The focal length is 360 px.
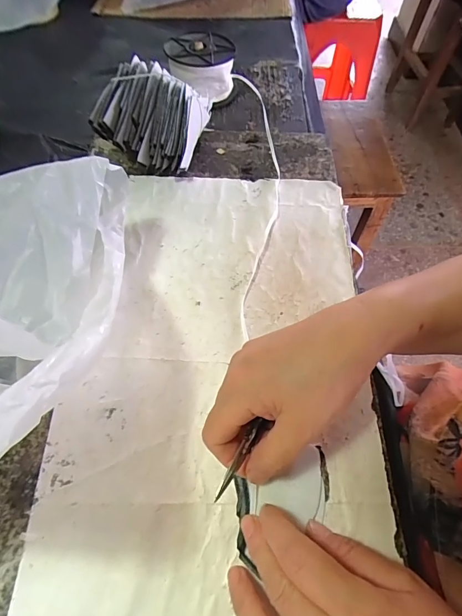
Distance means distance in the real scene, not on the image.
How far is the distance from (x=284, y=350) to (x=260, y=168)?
0.937ft

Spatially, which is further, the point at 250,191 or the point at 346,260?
the point at 250,191

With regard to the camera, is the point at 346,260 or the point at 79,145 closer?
the point at 346,260

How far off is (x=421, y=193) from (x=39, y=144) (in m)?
1.487

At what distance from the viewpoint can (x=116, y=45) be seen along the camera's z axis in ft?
2.125

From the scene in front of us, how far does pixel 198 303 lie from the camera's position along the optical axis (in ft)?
1.091

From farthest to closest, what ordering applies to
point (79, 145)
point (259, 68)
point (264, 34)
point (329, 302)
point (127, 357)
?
1. point (264, 34)
2. point (259, 68)
3. point (79, 145)
4. point (329, 302)
5. point (127, 357)

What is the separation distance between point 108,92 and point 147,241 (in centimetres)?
16.6

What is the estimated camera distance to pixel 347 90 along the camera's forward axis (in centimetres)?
163.5

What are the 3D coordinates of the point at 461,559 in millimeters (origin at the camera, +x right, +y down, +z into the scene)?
(179, 195, 280)

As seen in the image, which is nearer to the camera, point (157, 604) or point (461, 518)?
point (157, 604)

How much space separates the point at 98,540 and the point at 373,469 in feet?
0.645

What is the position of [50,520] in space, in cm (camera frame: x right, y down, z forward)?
(-12.2, 14.4, 24.4)

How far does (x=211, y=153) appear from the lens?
441mm

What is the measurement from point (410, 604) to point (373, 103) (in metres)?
2.047

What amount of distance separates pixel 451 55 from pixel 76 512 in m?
1.912

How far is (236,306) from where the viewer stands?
1.088 feet

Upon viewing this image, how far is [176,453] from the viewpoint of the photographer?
268 mm

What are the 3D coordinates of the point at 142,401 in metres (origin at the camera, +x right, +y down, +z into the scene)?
(-0.070, 0.074, 0.288)

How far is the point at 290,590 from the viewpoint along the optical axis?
192 mm

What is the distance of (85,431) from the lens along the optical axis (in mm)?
274

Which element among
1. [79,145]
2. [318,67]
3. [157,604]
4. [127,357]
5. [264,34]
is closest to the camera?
[157,604]

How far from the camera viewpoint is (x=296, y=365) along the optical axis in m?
0.210
